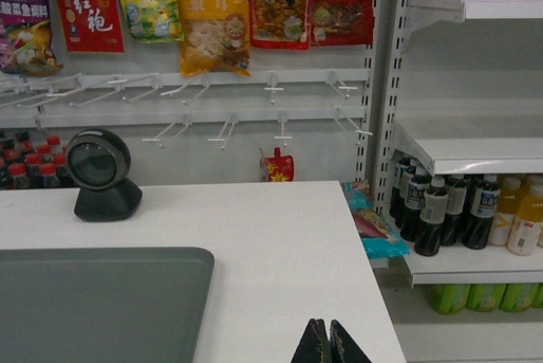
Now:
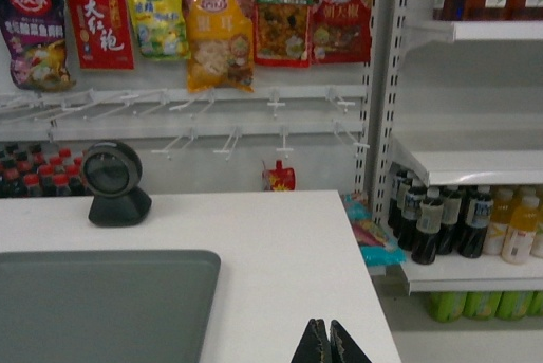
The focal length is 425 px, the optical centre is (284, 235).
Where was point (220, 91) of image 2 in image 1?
[215, 75]
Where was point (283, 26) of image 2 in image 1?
[281, 6]
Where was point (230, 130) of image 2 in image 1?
[226, 116]
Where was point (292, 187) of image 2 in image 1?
[290, 176]
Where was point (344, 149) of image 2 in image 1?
[345, 136]
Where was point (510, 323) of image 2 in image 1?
[514, 314]
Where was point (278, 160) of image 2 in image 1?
[276, 147]
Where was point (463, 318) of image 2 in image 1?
[466, 309]
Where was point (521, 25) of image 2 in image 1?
[536, 3]
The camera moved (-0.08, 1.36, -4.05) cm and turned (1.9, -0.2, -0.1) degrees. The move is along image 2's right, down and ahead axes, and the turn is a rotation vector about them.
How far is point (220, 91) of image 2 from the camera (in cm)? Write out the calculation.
Same point in image 1: (215, 75)
Lens distortion: small
Without the rotation = (215, 75) rotated by (-1.9, 0.2, 0.1) degrees = (218, 91)
Parallax in x = 218 - 220 = -2 px, too small to triangulate
Depth by eye ≈ 113.0 cm
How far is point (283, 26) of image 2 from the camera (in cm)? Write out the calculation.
Same point in image 1: (281, 6)
Lens distortion: small
Without the rotation = (281, 6) rotated by (-1.9, 0.2, 0.1) degrees = (283, 24)
Parallax in y = 24 - 26 = -2 px, too small to triangulate
Depth by eye ≈ 105.4 cm
